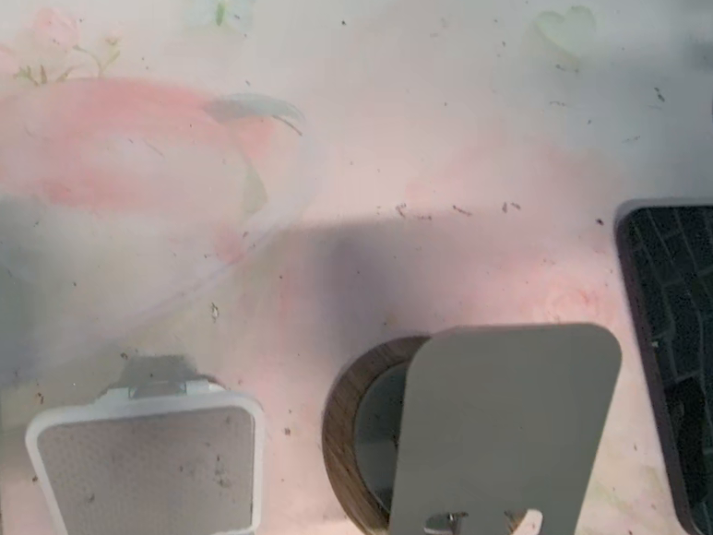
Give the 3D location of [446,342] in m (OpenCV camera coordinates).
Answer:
(0.025, 0.023, 0.202)

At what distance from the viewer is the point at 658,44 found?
402mm

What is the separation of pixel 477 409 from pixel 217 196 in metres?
0.16

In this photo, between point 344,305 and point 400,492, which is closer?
point 400,492

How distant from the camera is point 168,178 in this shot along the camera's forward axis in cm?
30.4

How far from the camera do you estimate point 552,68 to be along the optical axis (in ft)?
1.25

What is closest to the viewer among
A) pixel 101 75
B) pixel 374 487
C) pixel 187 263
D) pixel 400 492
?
pixel 400 492

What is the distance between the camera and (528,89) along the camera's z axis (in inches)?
14.65

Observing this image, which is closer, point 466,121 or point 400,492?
point 400,492

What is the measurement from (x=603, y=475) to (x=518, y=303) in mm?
80

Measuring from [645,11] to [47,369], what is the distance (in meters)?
0.38

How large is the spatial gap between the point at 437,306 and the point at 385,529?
0.10 m

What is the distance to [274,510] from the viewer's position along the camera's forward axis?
0.867 feet

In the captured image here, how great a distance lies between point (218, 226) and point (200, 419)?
6.15 inches

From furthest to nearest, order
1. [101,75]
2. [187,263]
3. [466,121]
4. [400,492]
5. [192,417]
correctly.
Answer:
[466,121] > [101,75] > [187,263] > [400,492] > [192,417]

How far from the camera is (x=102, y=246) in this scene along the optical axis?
0.28m

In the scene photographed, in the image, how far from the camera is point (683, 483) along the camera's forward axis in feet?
1.01

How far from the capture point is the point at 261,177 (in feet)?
1.04

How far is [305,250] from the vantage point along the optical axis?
30.9 centimetres

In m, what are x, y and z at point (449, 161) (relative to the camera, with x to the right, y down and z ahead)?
(0.043, -0.050, 0.345)

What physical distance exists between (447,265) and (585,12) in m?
0.17

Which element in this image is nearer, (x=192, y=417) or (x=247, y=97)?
(x=192, y=417)

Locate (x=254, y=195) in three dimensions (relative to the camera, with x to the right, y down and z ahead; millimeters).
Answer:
(-54, -33, 312)
